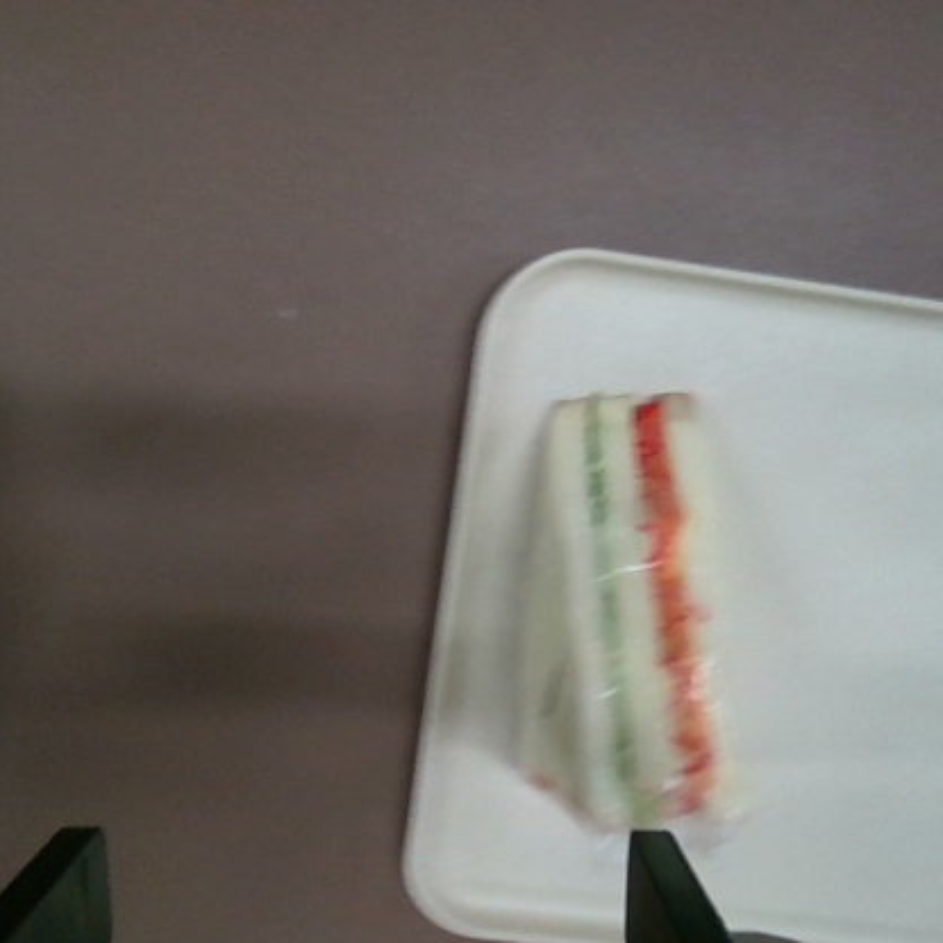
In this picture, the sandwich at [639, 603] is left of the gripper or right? Right
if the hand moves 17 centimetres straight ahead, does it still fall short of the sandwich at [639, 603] No
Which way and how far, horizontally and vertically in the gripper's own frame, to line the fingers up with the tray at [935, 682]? Right: 21 centimetres; down: 3 centimetres
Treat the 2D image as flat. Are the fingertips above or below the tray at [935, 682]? Below
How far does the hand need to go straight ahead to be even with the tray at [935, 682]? Roughly 18 centimetres
